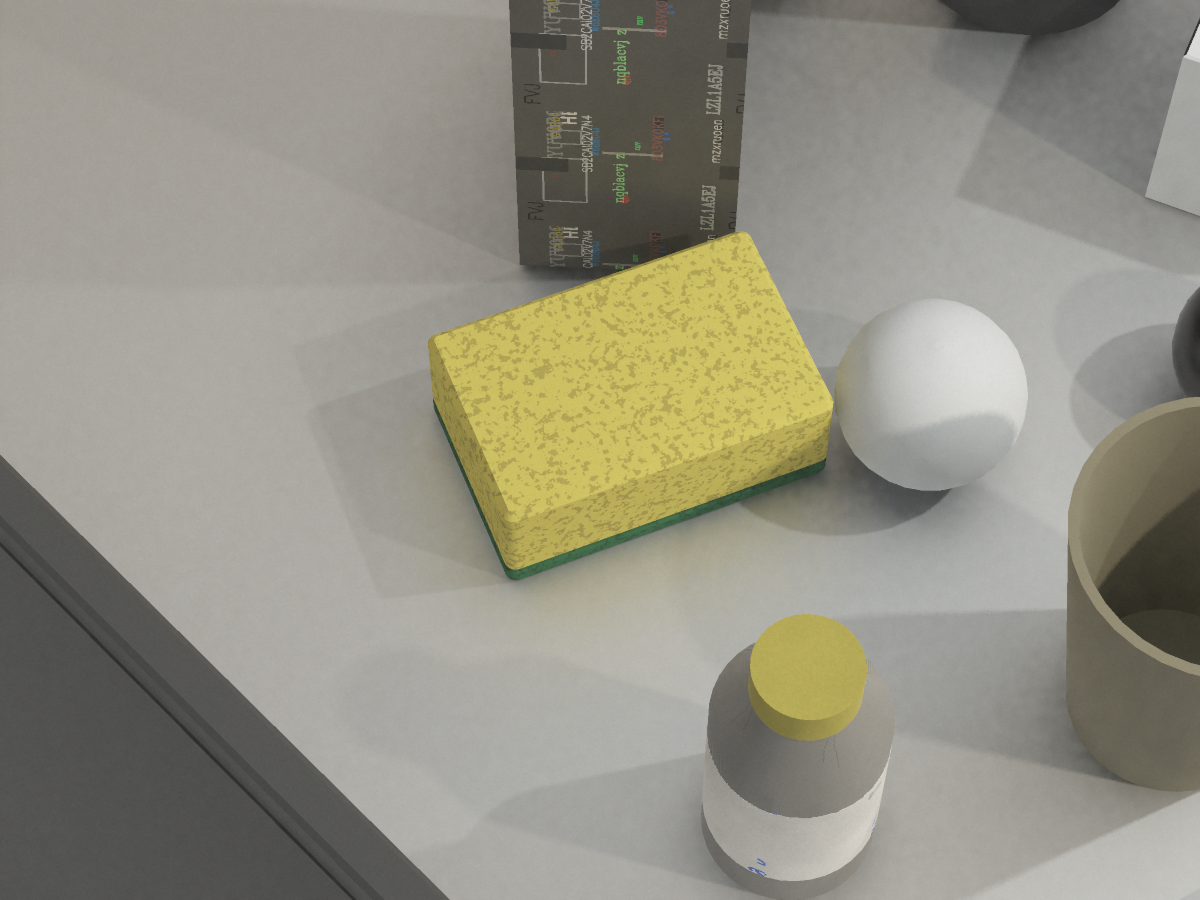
### Camera-to-ball at (931, 394) range in meters? Just the number.
0.907

### Say the depth of the sponge at (629, 404). Answer in meters. Just the number.
0.920

### Checking: how far is the surface at (245, 222) from my camera right now in meters? Just the number.
0.998

### depth from camera for the bottle at (796, 759)
Answer in meters. Just the number.
0.820

### Which one's further back, the surface at (1195, 781) or the surface at (755, 26)?
surface at (755, 26)

